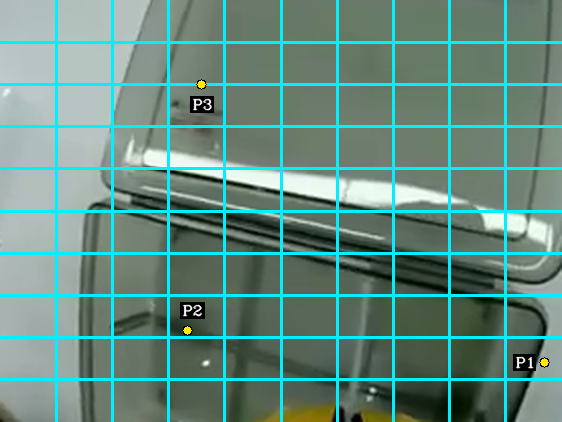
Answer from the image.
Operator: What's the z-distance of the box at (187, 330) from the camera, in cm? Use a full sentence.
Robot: The estimated depth of the box at (187, 330) from the camera is 19.1cm.
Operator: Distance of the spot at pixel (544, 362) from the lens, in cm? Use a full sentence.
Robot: The depth of the spot at pixel (544, 362) is 13.4cm.
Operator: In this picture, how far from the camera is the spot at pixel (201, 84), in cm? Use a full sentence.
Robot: In camera coordinates, the spot at pixel (201, 84) has a depth of 15.6cm.
